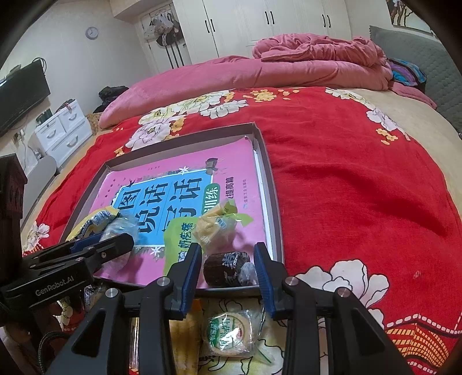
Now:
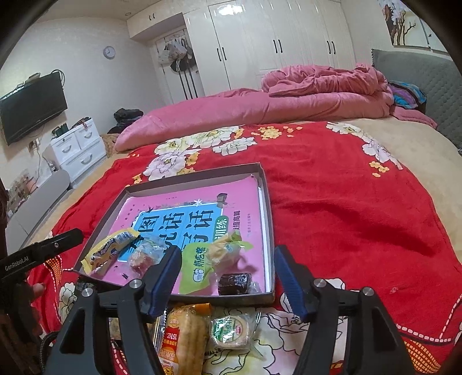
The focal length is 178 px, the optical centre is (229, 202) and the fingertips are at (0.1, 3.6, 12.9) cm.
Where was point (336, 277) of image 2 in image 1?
[355, 258]
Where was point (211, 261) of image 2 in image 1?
[200, 240]
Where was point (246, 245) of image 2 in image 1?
[243, 219]
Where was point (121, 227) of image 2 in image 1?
[101, 206]
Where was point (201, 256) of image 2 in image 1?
[188, 234]
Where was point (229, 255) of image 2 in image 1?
[223, 232]
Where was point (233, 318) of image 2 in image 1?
[231, 316]
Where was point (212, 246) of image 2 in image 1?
[200, 221]
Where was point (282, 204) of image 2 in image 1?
[284, 167]
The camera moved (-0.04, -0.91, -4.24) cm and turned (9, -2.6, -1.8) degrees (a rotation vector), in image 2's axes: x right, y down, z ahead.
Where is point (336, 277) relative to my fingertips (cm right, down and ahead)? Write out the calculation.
In image 1: (355, 258)
Lens distortion: too large to triangulate
Depth: about 14.3 cm
Right of the camera: about 10.8 cm
Down from the camera: about 7.6 cm
From the fingertips = (right, down, depth) - fingertips = (10.8, 7.6, 14.3) - (0.1, 3.6, 12.9) = (10.7, 4.0, 1.4) cm
Between the fingers? no
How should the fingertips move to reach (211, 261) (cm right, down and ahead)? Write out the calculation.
In image 1: (200, 240)
Lens distortion: small
Corrected for the turn = (200, 240) rotated by (-9, 2.6, 1.8) degrees = (205, 269)
Shift in y = 269 - 261 = 8 px, too small to triangulate
Depth: about 18.0 cm
Right of the camera: about -1.9 cm
Down from the camera: about 6.3 cm
From the fingertips = (right, down, depth) - fingertips = (-1.9, 6.3, 18.0) - (0.1, 3.6, 12.9) = (-2.0, 2.7, 5.1) cm
Between the fingers? no
